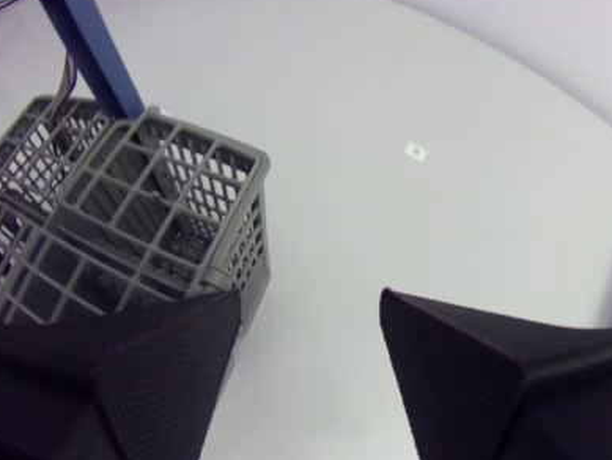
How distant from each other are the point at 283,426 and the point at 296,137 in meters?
0.222

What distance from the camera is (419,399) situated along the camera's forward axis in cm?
8.8

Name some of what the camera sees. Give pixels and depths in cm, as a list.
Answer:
- table (486,145): 30.5 cm

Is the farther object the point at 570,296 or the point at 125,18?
the point at 125,18

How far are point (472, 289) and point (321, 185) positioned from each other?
13.9cm

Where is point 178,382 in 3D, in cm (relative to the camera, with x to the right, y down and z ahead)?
(-2.9, 3.5, 7.2)

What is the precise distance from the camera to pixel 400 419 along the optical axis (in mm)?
195

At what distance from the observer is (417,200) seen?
10.69 inches

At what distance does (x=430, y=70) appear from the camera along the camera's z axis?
14.00 inches

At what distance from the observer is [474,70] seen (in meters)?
0.365

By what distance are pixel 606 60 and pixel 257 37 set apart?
46.0cm

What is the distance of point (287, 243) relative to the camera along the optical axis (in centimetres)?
25.0

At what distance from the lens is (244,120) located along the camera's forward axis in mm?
304

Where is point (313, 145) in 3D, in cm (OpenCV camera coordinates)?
(0.6, -7.0, 29.3)

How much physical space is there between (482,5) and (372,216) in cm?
37.1

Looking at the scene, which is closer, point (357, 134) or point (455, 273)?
point (455, 273)

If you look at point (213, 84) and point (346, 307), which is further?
point (213, 84)

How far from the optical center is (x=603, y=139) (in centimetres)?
33.0
